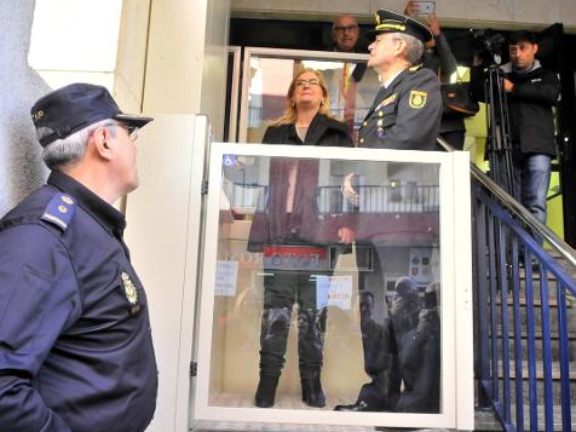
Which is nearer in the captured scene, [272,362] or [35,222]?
[35,222]

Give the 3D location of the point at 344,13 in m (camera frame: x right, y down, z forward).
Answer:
(0.52, -1.87, 5.57)

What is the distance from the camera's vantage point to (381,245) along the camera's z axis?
8.01 ft

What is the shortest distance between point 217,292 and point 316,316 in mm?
425

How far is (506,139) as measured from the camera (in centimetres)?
439

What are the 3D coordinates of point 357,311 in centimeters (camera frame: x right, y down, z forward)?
(28, 39, 245)

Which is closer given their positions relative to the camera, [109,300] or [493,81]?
[109,300]

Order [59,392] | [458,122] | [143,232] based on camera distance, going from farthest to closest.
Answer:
[458,122] > [143,232] > [59,392]

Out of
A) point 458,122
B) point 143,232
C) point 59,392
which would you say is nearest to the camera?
point 59,392

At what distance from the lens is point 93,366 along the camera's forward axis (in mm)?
1264

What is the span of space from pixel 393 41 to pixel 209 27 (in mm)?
1071

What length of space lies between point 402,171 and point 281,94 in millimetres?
1895

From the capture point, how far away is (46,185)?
4.82ft

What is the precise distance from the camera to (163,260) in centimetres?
230

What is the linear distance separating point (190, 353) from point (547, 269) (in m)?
1.41

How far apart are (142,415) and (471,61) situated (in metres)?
5.13

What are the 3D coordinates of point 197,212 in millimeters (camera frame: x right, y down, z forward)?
(-349, -14, 2330)

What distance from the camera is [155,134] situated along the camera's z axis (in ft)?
7.89

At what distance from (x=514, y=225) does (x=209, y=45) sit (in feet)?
6.22

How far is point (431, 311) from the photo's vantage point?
2.34 meters

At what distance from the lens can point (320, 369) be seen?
245 cm

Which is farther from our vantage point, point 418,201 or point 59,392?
point 418,201

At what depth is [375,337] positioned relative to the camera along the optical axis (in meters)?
2.45
